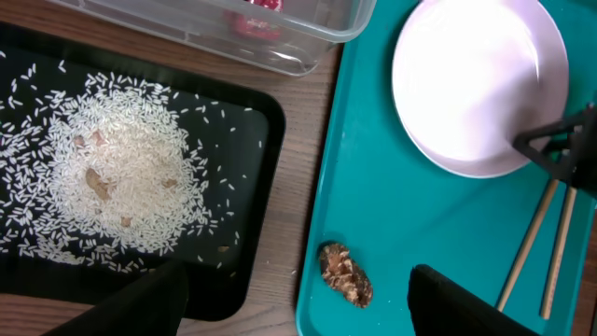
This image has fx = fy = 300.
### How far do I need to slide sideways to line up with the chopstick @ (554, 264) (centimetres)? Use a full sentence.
The horizontal offset in the image from the tool tip to the chopstick @ (554, 264) is 28.1 centimetres right.

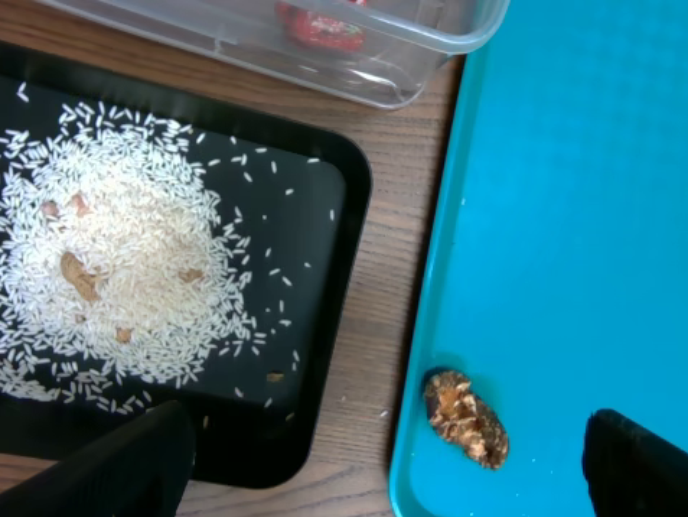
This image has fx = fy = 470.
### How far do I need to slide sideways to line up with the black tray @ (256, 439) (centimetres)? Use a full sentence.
The horizontal offset in the image from the tool tip to the black tray @ (256, 439) is 7.8 centimetres left.

